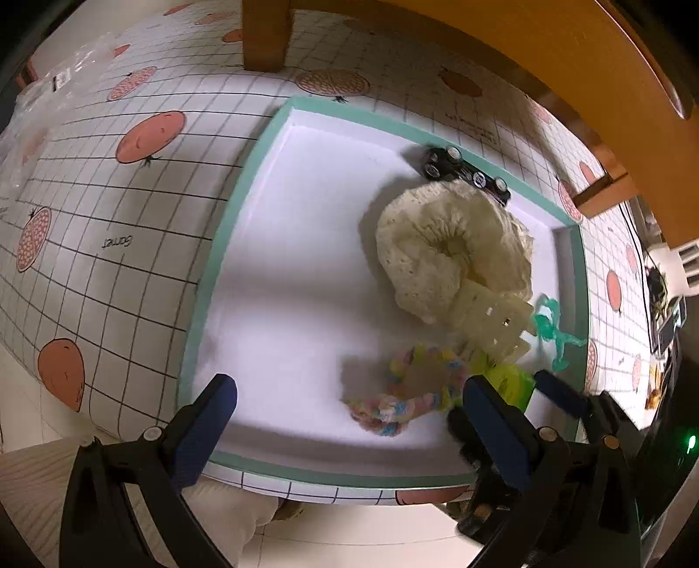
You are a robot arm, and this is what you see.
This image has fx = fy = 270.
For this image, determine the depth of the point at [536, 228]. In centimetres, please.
Somewhere near 20.9 centimetres.
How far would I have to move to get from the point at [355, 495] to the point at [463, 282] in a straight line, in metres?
Estimated: 0.151 metres.
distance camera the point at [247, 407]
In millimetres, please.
It's about 135 millimetres away.
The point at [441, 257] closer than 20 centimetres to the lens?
yep
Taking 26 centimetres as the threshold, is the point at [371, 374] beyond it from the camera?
nope
